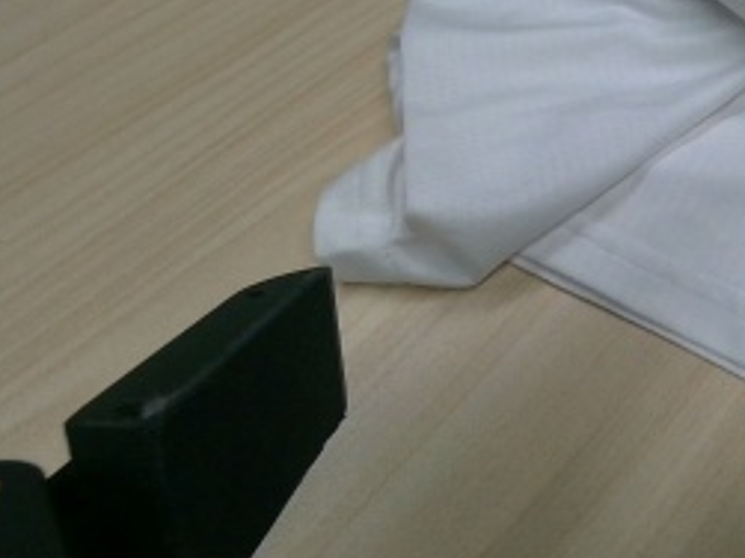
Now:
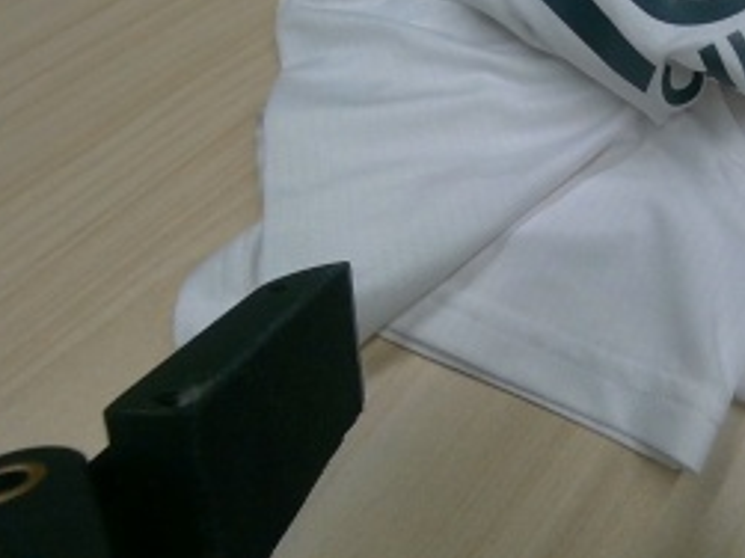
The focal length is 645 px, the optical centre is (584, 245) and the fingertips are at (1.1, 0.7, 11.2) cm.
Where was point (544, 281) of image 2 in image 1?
[682, 219]
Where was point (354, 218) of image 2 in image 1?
[492, 140]
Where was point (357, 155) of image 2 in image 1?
[493, 80]
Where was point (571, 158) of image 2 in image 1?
[711, 96]
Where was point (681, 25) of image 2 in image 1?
out of view
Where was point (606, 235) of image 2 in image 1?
out of view
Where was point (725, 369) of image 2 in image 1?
out of view
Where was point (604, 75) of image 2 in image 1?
out of view
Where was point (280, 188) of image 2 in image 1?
[418, 107]
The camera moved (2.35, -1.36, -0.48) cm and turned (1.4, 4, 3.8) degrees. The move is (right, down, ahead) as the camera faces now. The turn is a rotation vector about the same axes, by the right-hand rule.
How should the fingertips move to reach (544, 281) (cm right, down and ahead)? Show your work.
In image 1: (682, 219)
Lens distortion: small
Without the rotation = (682, 219) rotated by (-1.4, -4, -3.8) degrees = (635, 230)
Shift in x = 635 - 544 = 91 px
Pixels from centre = 635 - 584 = 51 px
Depth = (focal length * move right - pixels from centre * move ahead) / shift = (645 * 2.35 - 51 * (-0.48)) / 91 = (1515.75 - (-24.48)) / 91 = 1540.23 / 91 = 16.9 cm
Right of the camera = (x - centre x) * depth / focal length = (544 - 584) * 16.9 / 645 = -1.0 cm
Down from the camera = (y - centre y) * depth / focal length = (281 - 245) * 16.9 / 645 = 0.9 cm
Offset = (right, down, depth) - fingertips = (-1.0, 0.9, 16.9) - (1.1, 0.7, 11.2) = (-2.1, 0.2, 5.7) cm
If I closed now, would that point be between the fingertips? no
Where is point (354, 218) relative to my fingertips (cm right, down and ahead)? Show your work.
In image 1: (492, 140)
Lens distortion: small
Without the rotation = (492, 140) rotated by (-1.4, -4, -3.8) degrees = (440, 163)
Shift in x = 440 - 354 = 86 px
Pixels from centre = 440 - 584 = -144 px
Depth = (focal length * move right - pixels from centre * move ahead) / shift = (645 * 2.35 - (-144) * (-0.48)) / 86 = (1515.75 - 69.12) / 86 = 1446.63 / 86 = 16.8 cm
Right of the camera = (x - centre x) * depth / focal length = (354 - 584) * 16.8 / 645 = -6.0 cm
Down from the camera = (y - centre y) * depth / focal length = (218 - 245) * 16.8 / 645 = -0.7 cm
Offset = (right, down, depth) - fingertips = (-6.0, -0.7, 16.8) - (1.1, 0.7, 11.2) = (-7.1, -1.4, 5.6) cm
If I closed now, would that point be between the fingertips? no
